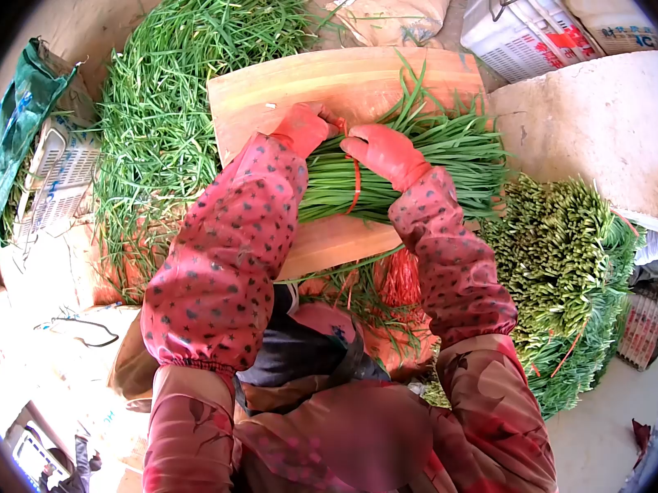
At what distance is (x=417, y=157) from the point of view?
28.6 cm

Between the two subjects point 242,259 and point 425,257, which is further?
point 425,257

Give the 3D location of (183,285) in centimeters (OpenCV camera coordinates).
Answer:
(-13.0, 3.4, 19.6)

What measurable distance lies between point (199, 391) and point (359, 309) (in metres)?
0.648

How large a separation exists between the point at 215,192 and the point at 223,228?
0.162 ft

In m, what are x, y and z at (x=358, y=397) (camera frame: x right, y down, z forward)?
(0.032, 0.171, 0.248)

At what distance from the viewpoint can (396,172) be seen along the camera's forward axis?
287mm

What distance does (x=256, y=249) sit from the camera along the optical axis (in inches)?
9.45

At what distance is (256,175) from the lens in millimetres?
249

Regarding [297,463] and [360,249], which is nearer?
[297,463]

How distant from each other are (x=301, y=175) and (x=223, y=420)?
266mm

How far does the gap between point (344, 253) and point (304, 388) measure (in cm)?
23.7

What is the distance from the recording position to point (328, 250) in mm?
437

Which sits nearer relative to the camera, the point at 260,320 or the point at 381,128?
the point at 260,320

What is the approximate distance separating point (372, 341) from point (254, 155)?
2.455 ft

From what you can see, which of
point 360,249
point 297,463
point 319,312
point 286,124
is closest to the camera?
point 297,463

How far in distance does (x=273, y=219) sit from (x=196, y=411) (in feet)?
0.651

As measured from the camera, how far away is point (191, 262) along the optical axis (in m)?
0.197

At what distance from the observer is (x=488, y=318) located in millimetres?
240

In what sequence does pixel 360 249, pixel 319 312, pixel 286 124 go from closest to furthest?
pixel 286 124 → pixel 360 249 → pixel 319 312

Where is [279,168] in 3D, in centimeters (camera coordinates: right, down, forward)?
(-5.2, -8.1, 25.2)

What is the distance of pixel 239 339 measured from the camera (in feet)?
0.634

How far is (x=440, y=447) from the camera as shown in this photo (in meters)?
0.157
